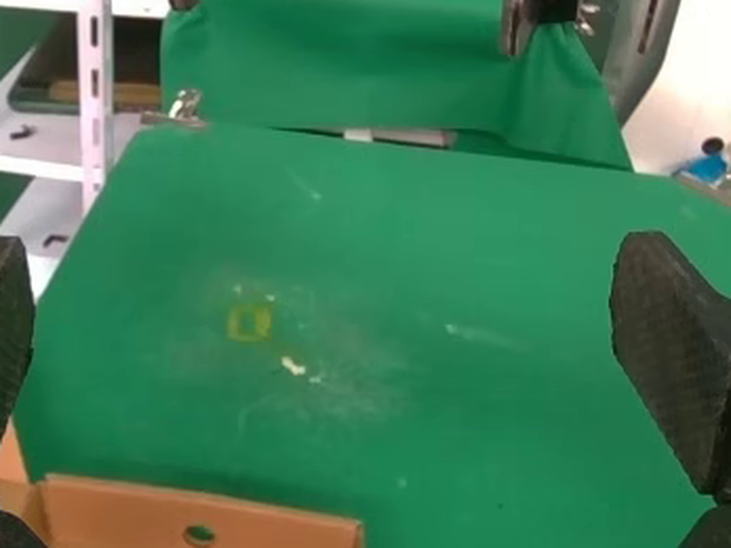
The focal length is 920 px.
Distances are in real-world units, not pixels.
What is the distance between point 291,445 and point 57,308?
0.207 metres

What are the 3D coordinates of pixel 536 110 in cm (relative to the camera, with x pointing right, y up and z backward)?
(24.2, 23.9, -135.3)

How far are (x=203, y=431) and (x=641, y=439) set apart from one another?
28.7 cm

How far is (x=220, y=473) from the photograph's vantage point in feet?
1.856

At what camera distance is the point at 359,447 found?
0.597 meters

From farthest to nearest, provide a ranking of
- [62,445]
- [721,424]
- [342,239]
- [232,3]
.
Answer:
[232,3]
[342,239]
[62,445]
[721,424]

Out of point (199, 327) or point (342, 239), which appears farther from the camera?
point (342, 239)

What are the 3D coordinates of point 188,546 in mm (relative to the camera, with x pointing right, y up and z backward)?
(-98, -148, -504)

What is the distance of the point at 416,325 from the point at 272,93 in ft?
2.498

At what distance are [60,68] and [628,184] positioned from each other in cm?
132.5

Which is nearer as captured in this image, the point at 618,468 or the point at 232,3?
the point at 618,468

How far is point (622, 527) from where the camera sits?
0.576 m

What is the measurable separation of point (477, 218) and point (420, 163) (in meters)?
0.094

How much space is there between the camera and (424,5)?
127.5 cm

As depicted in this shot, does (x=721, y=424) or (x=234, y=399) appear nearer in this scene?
(x=721, y=424)

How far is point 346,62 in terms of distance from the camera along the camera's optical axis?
4.370 feet

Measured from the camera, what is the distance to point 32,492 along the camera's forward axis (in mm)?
478

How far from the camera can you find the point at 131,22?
1.641 metres

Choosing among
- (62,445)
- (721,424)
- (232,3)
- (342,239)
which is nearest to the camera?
(721,424)

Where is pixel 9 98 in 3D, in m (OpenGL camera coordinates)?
(-0.707, 0.348, -1.729)

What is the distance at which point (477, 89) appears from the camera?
1355mm

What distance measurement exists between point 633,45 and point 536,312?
1.363 meters

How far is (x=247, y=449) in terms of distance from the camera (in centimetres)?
58.2
